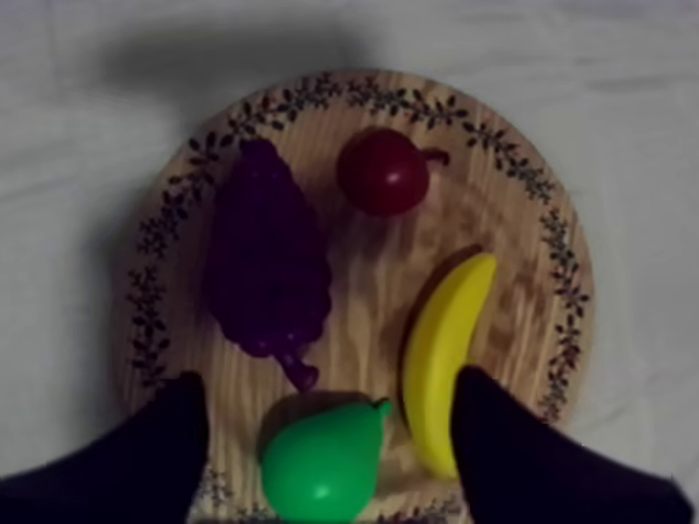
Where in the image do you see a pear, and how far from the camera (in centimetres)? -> column 321, row 467, 26 centimetres
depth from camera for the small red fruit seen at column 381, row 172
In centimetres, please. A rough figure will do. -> Depth: 28 centimetres.
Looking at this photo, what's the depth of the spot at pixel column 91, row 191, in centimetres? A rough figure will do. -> The spot at pixel column 91, row 191 sits about 28 centimetres away.
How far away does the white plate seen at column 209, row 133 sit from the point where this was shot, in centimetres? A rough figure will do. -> I can't spot any white plate.
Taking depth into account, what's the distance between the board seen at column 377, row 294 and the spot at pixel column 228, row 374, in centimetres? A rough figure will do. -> 10 centimetres or so.
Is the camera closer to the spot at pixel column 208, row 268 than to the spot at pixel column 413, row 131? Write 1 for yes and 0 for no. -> 1
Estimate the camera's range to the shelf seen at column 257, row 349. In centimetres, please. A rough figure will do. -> This image doesn't seem to have a shelf in it.
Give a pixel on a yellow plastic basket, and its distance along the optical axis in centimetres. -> I can't spot any yellow plastic basket.
